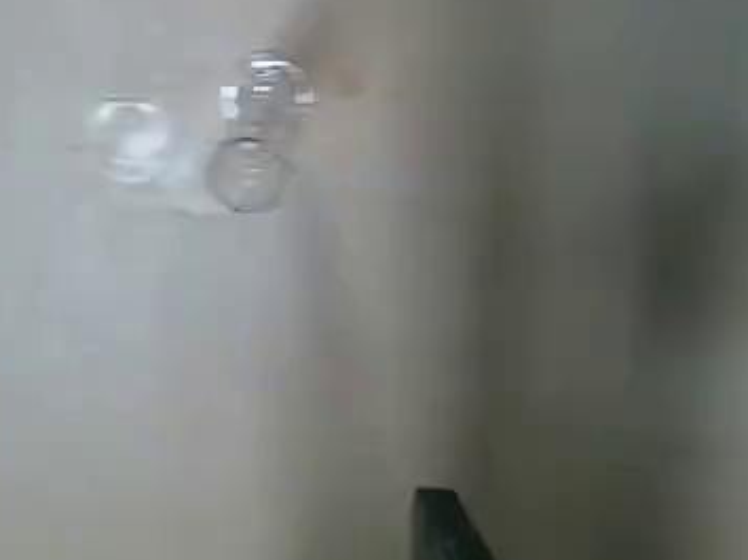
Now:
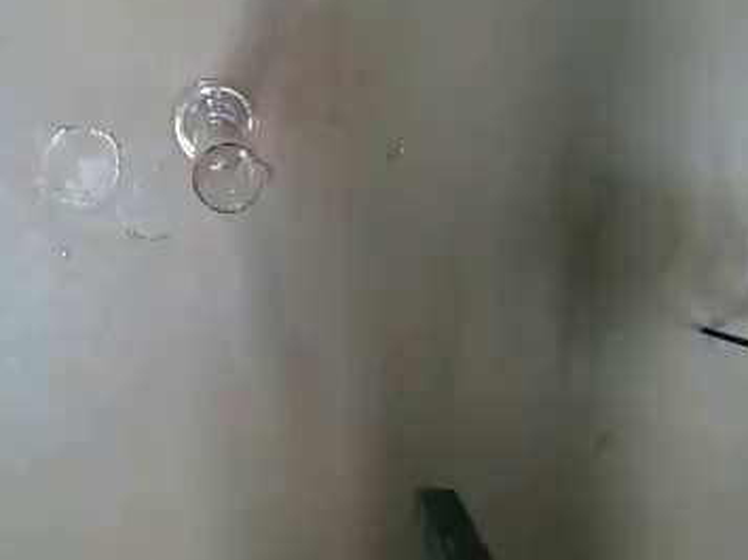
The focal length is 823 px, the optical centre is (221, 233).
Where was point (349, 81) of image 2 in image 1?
[415, 56]
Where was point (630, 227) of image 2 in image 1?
[728, 223]
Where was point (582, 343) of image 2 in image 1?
[665, 347]
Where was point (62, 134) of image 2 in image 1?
[108, 107]
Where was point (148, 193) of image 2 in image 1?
[198, 171]
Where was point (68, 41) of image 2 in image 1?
[117, 11]
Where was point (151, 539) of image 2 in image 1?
[194, 521]
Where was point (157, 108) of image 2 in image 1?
[210, 79]
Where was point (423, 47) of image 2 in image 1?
[499, 20]
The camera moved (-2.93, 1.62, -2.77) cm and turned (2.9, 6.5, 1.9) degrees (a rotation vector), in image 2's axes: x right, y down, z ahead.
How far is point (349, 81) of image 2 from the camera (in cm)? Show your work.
Same point in image 1: (415, 56)
Lens distortion: small
With the camera's turn undone = (415, 56) rotated by (-2.9, -6.5, -1.9) degrees = (312, 98)
Disparity in x = 312 - 349 = -37 px
Pixels from centre = 312 - 221 = 91 px
Depth = (focal length * move right - pixels from centre * move ahead) / disparity = (823 * (-2.93) - 91 * (-2.77)) / (-37) = (-2411.39 - (-252.07)) / (-37) = -2159.32 / (-37) = 58.4 cm
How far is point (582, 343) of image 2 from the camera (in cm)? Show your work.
Same point in image 1: (665, 347)
Lens distortion: small
With the camera's turn undone = (665, 347) rotated by (-2.9, -6.5, -1.9) degrees = (558, 370)
Disparity in y = 370 - 343 = 27 px
Pixels from centre = 370 - 233 = 137 px
Depth = (focal length * move down - pixels from centre * move ahead) / disparity = (823 * 1.62 - 137 * (-2.77)) / 27 = (1333.26 - (-379.49)) / 27 = 1712.75 / 27 = 63.4 cm
